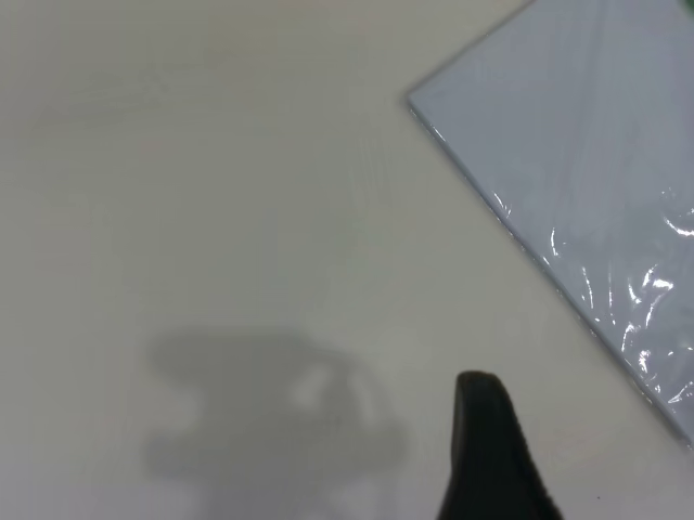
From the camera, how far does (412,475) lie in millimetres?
434

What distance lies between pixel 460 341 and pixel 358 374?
0.07 m

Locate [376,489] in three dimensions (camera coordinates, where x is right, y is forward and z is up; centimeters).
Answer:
(1.4, 43.0, -14.3)

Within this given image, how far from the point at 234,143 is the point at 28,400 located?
0.684 ft

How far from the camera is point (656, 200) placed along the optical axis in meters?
0.48

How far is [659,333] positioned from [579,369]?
2.50 inches

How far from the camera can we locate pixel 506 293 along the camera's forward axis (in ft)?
1.50

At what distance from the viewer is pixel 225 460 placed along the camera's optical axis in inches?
16.60

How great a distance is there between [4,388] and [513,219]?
0.35 metres

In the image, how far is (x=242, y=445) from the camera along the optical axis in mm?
424

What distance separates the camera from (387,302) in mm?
448

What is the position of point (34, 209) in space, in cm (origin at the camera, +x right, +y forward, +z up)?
(-20.5, 43.1, 3.8)

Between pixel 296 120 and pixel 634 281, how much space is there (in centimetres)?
26.1

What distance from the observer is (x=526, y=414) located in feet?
1.47

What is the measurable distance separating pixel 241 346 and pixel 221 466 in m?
0.08

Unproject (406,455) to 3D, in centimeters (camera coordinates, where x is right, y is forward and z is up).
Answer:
(3.4, 43.5, -12.3)

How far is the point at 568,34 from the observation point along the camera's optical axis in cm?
49.0

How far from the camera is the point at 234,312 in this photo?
0.44 meters
